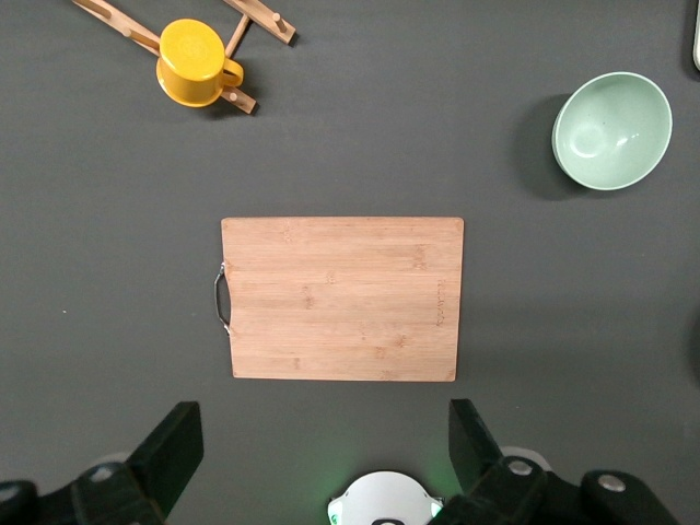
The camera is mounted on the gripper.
Q: is there a wooden cutting board here
Reply YES or NO.
A: YES
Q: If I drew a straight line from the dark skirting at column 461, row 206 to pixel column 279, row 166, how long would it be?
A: This image doesn't seem to have a dark skirting in it.
